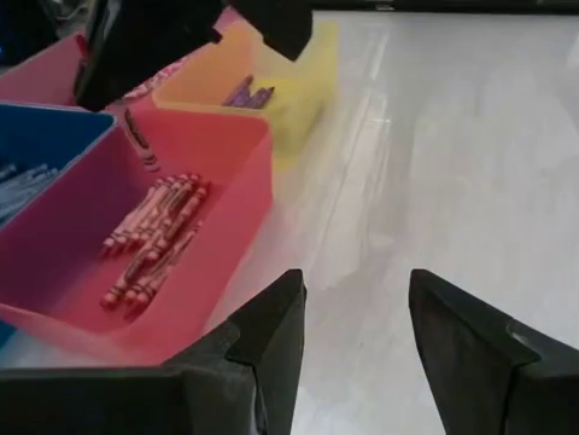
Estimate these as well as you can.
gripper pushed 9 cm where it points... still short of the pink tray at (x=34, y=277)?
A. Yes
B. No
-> A
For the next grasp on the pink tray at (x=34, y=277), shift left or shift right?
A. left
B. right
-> A
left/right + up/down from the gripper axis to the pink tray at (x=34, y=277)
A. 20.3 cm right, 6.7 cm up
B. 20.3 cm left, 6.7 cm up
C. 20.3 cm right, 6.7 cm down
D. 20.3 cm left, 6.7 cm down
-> D
